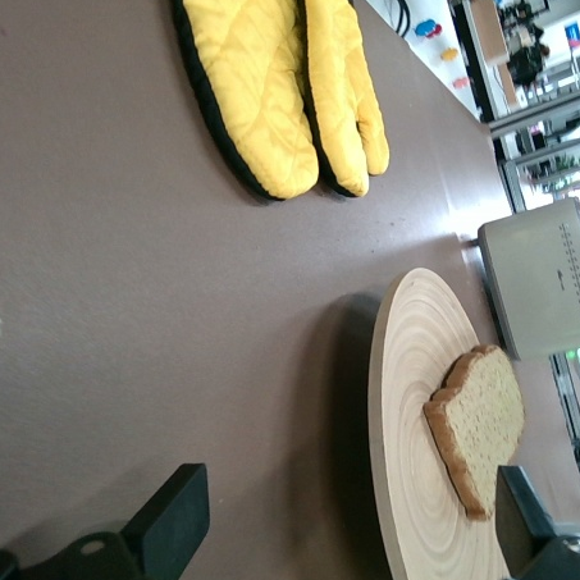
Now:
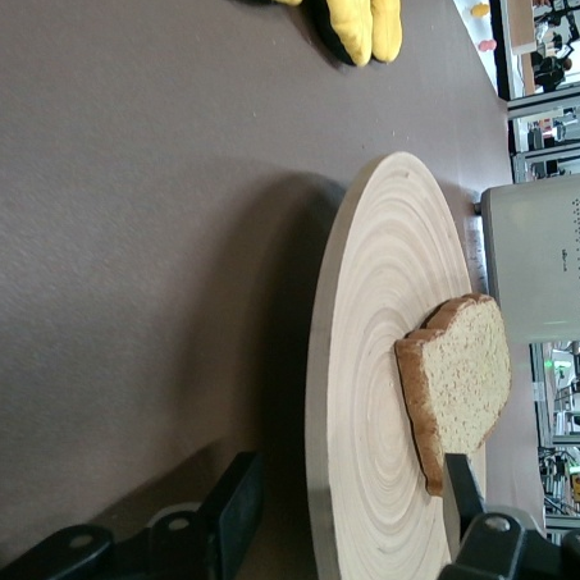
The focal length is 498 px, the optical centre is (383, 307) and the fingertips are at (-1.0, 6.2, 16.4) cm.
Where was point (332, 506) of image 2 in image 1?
[401, 556]
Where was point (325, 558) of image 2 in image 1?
out of view
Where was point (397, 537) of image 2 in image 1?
[449, 560]
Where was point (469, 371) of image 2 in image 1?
[486, 414]
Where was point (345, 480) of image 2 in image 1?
[405, 531]
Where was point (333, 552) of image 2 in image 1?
out of view
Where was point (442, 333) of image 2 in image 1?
[459, 390]
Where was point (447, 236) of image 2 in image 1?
[451, 307]
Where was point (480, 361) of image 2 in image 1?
[495, 402]
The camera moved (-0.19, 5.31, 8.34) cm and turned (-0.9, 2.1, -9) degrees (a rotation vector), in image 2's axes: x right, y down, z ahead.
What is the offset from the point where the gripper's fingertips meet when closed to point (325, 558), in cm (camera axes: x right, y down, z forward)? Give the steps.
In image 1: out of view, so can't triangulate
Depth ≈ 15.1 cm
Right of the camera = (x - centre x) × depth / focal length = (325 - 383) × 15.1 / 498 = -1.8 cm
Down from the camera = (y - centre y) × depth / focal length = (558 - 307) × 15.1 / 498 = 7.6 cm
Offset = (right, down, depth) - fingertips = (-1.8, 7.6, 15.1) - (-1.0, 6.2, 16.4) = (-0.8, 1.4, -1.3) cm
Is that point where the fingertips would close? maybe
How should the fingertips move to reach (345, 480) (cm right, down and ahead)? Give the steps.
In image 1: (405, 531)
Lens distortion: small
Without the rotation = (405, 531) rotated by (0.9, -2.1, 9) degrees = (352, 521)
Parallax in y = 521 - 480 = 41 px
Pixels from centre = 521 - 307 = 214 px
Depth = (focal length × move down - pixels from centre × move ahead) / parallax = (498 × 5.31 - 214 × 8.34) / 41 = (2644.38 - 1784.76) / 41 = 859.62 / 41 = 21.0 cm
Right of the camera = (x - centre x) × depth / focal length = (345 - 383) × 21.0 / 498 = -1.6 cm
Down from the camera = (y - centre y) × depth / focal length = (480 - 307) × 21.0 / 498 = 7.3 cm
Offset = (right, down, depth) - fingertips = (-1.6, 7.3, 21.0) - (-1.0, 6.2, 16.4) = (-0.6, 1.1, 4.6) cm
Is that point where the fingertips would close? no
